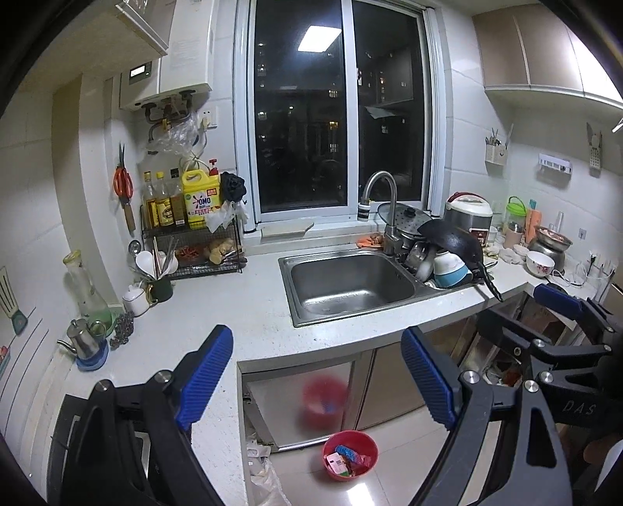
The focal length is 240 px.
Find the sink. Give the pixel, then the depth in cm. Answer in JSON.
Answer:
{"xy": [350, 288], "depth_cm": 100.1}

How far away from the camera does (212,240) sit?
0.84 metres

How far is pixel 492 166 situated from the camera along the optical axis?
102.9 cm

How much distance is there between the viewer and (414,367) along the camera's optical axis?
0.305ft

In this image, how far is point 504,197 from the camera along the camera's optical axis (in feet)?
3.75

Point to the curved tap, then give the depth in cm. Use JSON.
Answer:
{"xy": [393, 202], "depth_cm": 84.9}

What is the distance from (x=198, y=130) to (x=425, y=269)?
955 mm

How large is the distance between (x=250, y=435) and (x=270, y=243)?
30.16 inches

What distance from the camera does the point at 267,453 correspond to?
71.8cm

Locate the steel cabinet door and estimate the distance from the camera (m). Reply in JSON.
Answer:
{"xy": [297, 401], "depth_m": 0.629}

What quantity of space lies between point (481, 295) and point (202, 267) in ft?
3.23

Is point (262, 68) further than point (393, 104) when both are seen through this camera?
No

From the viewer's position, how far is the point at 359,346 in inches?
21.52

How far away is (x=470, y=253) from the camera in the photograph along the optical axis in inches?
26.63

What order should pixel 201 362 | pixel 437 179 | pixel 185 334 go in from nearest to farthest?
pixel 201 362 < pixel 185 334 < pixel 437 179

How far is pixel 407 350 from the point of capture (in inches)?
4.03

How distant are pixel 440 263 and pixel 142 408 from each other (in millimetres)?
805

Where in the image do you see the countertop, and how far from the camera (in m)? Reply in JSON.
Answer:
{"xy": [256, 331], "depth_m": 0.567}

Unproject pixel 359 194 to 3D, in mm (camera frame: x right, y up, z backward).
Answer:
(210, 312, -1082)

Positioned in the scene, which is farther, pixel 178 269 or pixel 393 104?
pixel 393 104

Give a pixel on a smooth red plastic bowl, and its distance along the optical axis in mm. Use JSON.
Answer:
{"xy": [350, 459], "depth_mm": 717}

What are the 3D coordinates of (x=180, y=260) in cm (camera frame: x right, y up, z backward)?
(-50.2, -0.2, -78.5)
